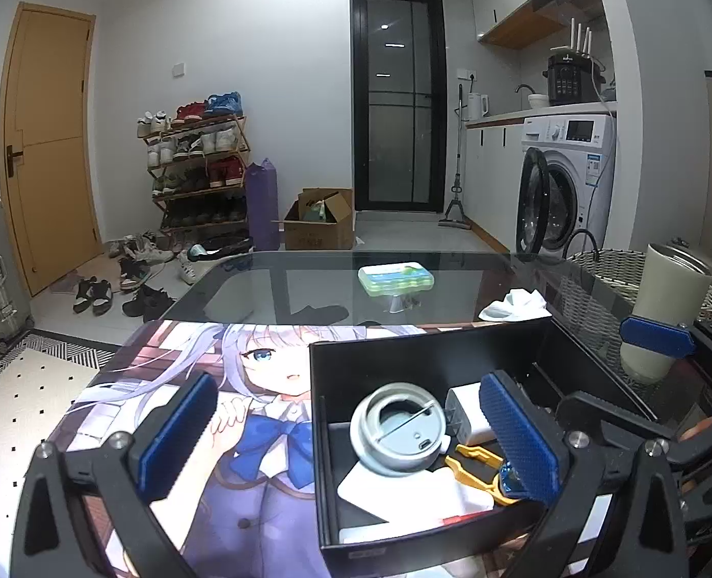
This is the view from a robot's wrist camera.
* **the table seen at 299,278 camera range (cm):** 44.9
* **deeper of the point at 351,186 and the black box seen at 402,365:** point at 351,186
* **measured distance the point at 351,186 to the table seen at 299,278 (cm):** 160.9
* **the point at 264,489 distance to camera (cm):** 15.7
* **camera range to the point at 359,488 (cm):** 15.3
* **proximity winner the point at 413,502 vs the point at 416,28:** point at 413,502
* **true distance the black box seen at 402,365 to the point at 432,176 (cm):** 258.1
